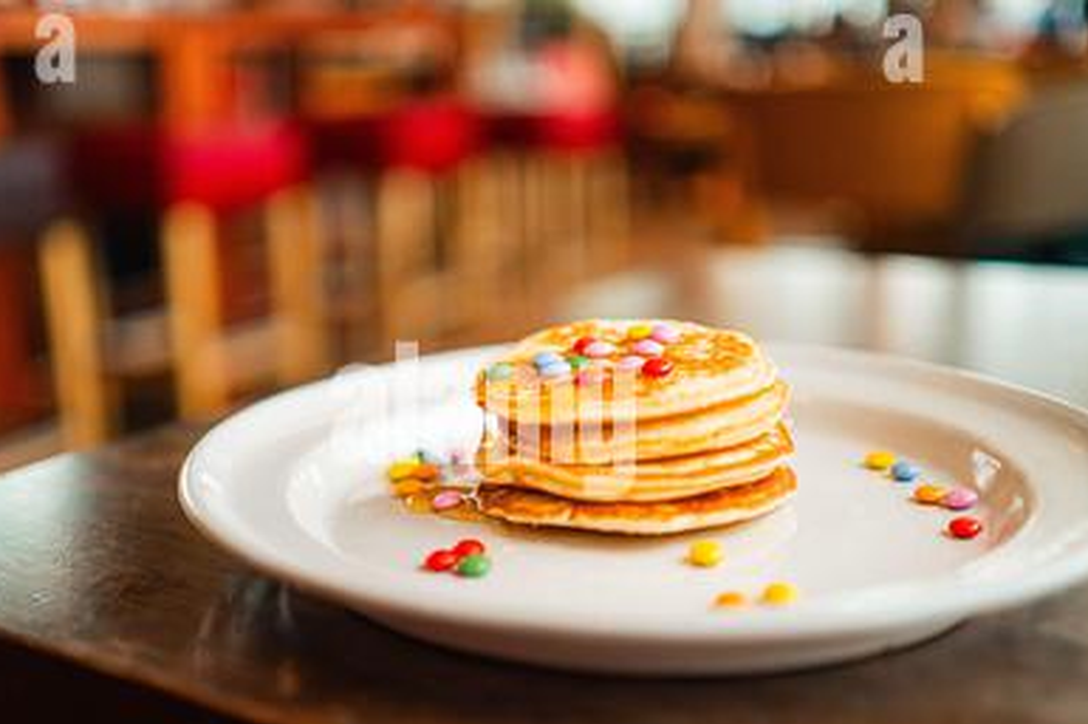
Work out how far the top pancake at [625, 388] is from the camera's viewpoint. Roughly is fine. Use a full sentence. The depth at the top pancake at [625, 388] is 636 millimeters.
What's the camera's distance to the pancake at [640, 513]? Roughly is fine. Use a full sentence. The estimated depth of the pancake at [640, 513] from the camera is 623 millimeters.
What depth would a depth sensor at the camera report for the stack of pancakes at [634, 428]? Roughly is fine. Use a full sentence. In this image, the depth of the stack of pancakes at [634, 428] is roughly 631 millimeters.
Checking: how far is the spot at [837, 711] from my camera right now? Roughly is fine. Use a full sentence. The camera's distance to the spot at [837, 711] comes out to 575 millimeters.
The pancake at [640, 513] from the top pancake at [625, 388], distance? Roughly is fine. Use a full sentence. From the pancake at [640, 513] to the top pancake at [625, 388] it is 42 millimeters.
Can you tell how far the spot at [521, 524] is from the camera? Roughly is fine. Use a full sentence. The distance from the camera to the spot at [521, 524] is 640 millimeters.
